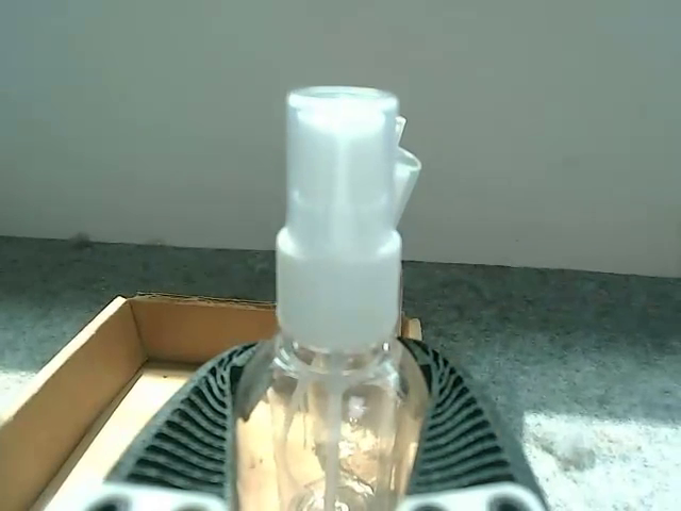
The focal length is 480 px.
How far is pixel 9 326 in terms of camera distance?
11.34 inches

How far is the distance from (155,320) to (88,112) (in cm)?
18.7

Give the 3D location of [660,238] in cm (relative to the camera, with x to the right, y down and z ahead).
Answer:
(22.3, -1.2, 34.9)

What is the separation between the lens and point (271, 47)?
313 mm

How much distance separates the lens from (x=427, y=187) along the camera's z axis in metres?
0.347

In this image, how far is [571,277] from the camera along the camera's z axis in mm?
357

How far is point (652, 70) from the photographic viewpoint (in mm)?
299

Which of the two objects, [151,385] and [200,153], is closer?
[151,385]

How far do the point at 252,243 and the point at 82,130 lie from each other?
14.6 centimetres

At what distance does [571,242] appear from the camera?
0.356m

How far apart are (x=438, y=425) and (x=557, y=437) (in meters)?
0.162

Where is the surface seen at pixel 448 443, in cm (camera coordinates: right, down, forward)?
(1.7, 3.4, 8.6)

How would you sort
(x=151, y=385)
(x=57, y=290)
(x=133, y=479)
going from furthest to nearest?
(x=57, y=290)
(x=151, y=385)
(x=133, y=479)

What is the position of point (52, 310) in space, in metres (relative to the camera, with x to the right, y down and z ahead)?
(-0.189, 0.034, 0.304)

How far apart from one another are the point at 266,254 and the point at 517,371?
0.202 metres

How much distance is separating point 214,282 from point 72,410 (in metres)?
0.142

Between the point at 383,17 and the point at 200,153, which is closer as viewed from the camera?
the point at 383,17

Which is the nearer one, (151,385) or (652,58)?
(151,385)

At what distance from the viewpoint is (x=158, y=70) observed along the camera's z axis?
1.071 feet

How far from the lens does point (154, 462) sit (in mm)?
79

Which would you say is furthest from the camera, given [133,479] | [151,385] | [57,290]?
[57,290]

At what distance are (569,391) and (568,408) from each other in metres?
0.013

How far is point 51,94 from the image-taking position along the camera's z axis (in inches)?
13.39
